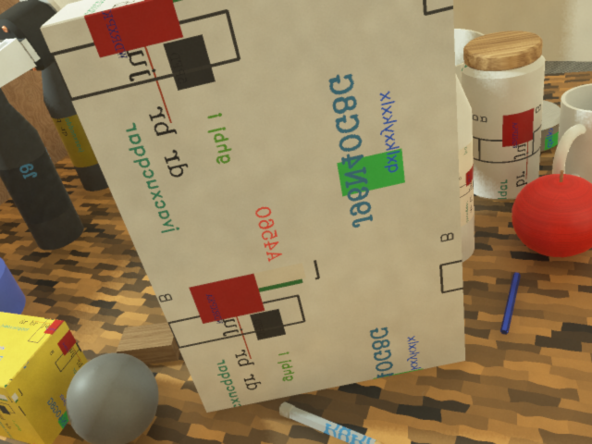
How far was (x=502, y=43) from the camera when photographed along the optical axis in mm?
515

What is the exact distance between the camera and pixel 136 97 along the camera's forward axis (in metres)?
0.284

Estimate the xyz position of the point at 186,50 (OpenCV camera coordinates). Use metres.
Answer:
(-0.055, -0.086, 0.274)

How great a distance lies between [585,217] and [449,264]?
0.158 m

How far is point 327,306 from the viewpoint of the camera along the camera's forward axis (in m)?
0.375

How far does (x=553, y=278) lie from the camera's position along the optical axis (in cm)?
47.3

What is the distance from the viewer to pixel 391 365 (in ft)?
1.355

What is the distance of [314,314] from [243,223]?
8.9 centimetres

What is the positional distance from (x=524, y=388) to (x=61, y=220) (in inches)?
20.88

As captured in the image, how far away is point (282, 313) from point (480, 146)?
0.291 metres

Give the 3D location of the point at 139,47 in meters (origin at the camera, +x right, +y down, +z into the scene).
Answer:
(-0.078, -0.087, 0.271)

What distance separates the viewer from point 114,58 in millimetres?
272

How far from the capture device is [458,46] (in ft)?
2.527

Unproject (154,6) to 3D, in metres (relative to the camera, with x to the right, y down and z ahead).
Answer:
(-0.068, -0.103, 0.261)

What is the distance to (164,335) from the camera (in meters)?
0.474

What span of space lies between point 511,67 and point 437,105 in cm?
23.4

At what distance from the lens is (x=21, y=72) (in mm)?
439

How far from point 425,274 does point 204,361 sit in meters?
0.165
